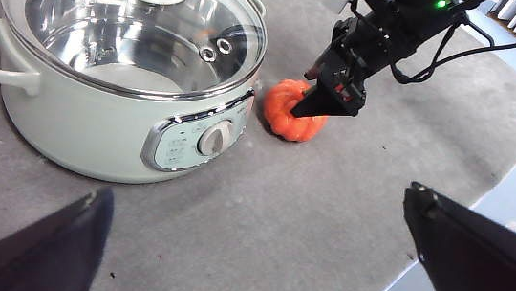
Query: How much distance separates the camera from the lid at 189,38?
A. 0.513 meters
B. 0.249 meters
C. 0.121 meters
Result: A. 0.513 meters
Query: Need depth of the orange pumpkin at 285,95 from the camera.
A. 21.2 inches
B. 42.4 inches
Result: A. 21.2 inches
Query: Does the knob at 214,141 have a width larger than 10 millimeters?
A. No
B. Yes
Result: B. Yes
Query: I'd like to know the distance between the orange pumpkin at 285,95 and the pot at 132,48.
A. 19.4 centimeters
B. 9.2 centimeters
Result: A. 19.4 centimeters
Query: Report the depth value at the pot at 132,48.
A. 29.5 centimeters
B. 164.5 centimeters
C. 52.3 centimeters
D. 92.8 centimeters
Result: C. 52.3 centimeters
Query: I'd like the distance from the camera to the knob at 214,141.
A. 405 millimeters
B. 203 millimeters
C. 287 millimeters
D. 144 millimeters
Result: A. 405 millimeters
